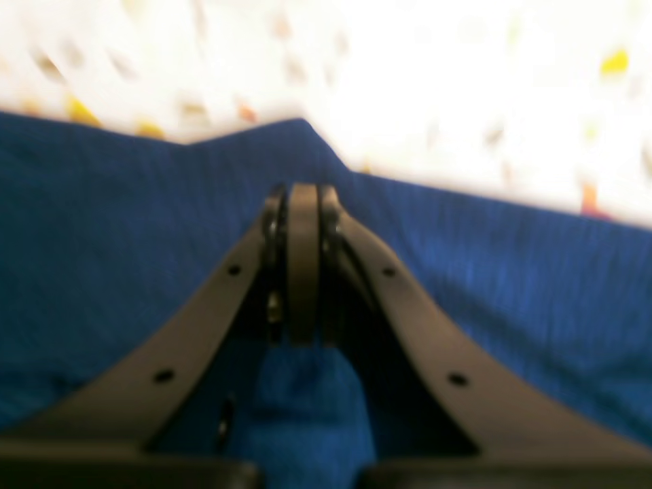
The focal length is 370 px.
- Give the depth of pixel 21,140 relative to the camera. Answer in cm. A rough figure will do.
- roughly 13 cm
- Estimate how far from the lens pixel 641,162 is. Answer in cm. A rough figure will do.
- roughly 13 cm
- dist pixel 382,37 to pixel 153,303? Answer in cm. A rough figure will do.
- roughly 13 cm
- Work out how far pixel 629,75 is from pixel 73,77. Answer in cm. A rough figure will do.
- roughly 19 cm
- the camera and pixel 153,303 more than 30 cm apart?
- nope
